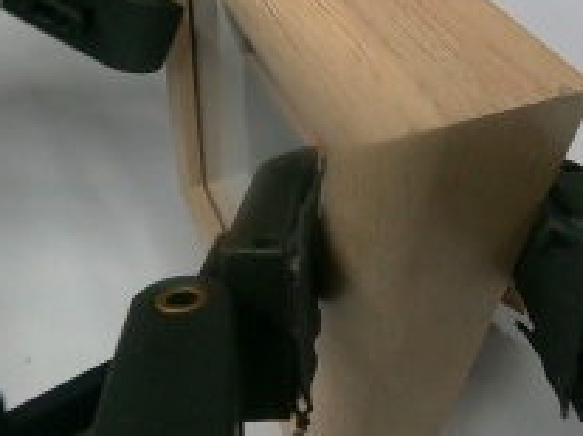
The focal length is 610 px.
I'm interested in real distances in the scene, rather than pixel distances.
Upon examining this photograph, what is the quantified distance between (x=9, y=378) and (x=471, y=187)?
0.170m

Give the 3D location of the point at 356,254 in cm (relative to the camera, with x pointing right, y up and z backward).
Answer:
(0.9, -0.5, -8.2)

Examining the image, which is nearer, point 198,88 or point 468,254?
point 468,254

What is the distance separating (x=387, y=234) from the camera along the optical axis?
3.01 inches

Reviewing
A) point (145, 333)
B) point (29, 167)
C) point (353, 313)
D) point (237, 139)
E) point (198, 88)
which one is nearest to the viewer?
point (145, 333)

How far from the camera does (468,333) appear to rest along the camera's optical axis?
0.323 feet

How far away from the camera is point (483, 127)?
2.67 inches

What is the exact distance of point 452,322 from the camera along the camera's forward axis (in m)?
0.094

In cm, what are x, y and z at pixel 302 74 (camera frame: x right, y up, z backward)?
(0.2, 1.8, -7.8)

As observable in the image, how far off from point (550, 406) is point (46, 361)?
0.149m

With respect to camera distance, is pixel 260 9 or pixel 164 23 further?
pixel 164 23

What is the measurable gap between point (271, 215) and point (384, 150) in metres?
0.018

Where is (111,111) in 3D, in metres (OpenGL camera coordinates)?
(-0.075, 0.046, -0.266)

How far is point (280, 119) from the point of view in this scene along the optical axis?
0.097 m

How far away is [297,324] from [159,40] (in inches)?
3.92

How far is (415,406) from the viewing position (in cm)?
11.2

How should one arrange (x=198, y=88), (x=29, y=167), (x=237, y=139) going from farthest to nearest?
1. (x=29, y=167)
2. (x=198, y=88)
3. (x=237, y=139)

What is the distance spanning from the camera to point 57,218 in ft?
0.767

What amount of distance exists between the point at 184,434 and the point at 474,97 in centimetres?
4.6

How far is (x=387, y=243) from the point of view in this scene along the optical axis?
77 mm

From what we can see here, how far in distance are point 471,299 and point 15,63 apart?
0.888 ft

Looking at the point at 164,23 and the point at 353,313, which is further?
the point at 164,23

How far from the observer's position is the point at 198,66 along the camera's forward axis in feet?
0.537
